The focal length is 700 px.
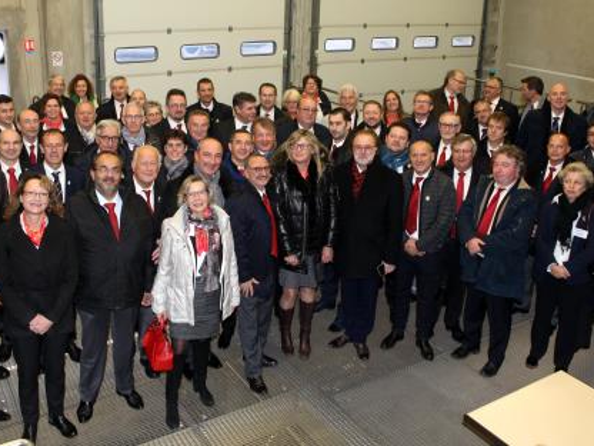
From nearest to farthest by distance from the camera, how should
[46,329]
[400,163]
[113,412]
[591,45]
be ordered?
[46,329]
[113,412]
[400,163]
[591,45]

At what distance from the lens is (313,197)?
506 cm

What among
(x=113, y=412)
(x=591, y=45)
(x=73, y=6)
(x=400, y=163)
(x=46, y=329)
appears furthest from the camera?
(x=591, y=45)

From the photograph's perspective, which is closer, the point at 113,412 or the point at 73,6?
the point at 113,412

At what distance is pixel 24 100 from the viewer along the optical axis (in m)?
8.67

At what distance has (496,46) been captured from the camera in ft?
42.7

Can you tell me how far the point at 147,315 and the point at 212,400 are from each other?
2.53ft

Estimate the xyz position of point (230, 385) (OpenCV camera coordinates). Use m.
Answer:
(-0.50, 1.23, 5.27)

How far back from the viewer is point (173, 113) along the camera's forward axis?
6897 mm

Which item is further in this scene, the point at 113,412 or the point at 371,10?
the point at 371,10

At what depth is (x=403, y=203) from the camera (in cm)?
529

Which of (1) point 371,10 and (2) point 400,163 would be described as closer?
(2) point 400,163

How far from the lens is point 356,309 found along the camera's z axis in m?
5.58

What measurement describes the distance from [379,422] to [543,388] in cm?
151

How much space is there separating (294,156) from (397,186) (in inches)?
31.7

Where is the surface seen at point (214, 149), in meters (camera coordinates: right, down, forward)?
(-0.58, -0.52, 4.89)

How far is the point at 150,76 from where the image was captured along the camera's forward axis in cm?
966

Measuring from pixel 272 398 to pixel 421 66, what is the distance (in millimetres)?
8693

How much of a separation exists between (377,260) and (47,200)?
2.46 metres

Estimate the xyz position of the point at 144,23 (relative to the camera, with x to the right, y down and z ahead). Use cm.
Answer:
(-207, -271, 941)

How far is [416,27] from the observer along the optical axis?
12.1 metres

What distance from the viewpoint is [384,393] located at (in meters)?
5.28

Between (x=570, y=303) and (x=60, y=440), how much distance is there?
3726mm
